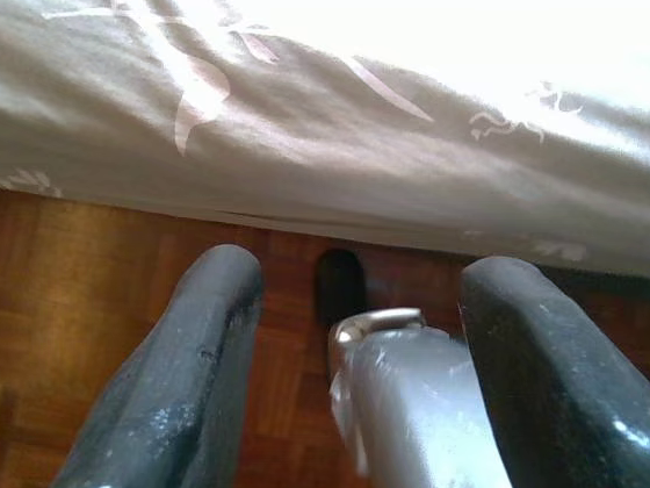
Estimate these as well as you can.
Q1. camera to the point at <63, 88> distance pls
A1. 248 millimetres

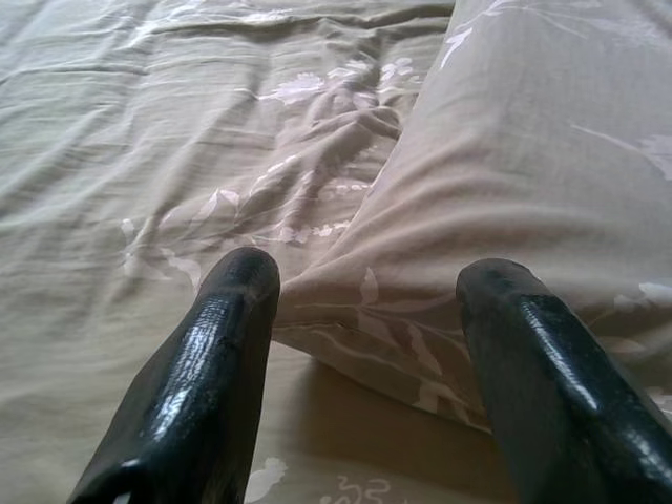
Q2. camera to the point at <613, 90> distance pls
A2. 316 millimetres

